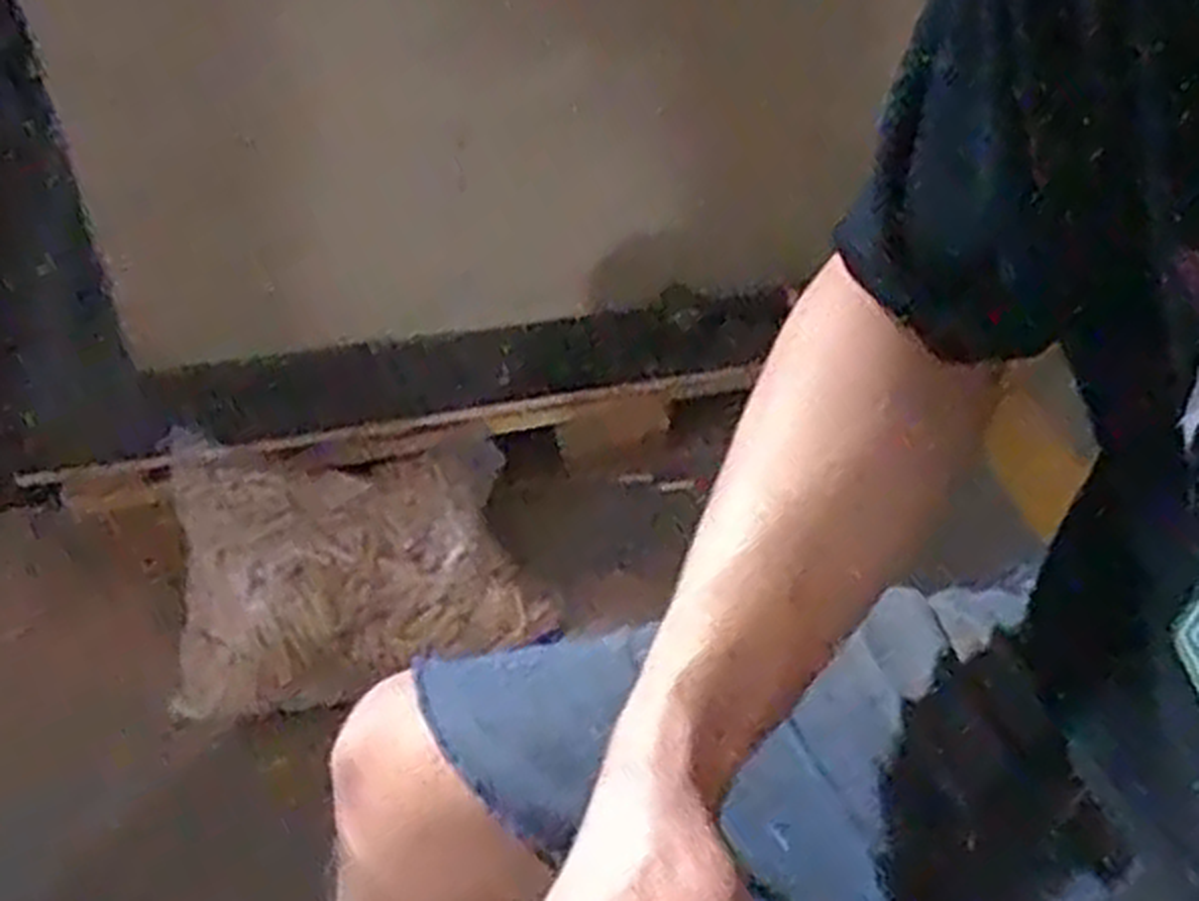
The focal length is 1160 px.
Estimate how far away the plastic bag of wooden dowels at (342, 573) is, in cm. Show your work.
Edges: (178, 655), (559, 610)
Real span ≈ 37.1 cm
Span in the image = √((559 − 178)² + (655 − 610)²) = 384 px
Distance = focal length × real span / span in the image = 1160 × 37.1 / 384 = 112.1 cm
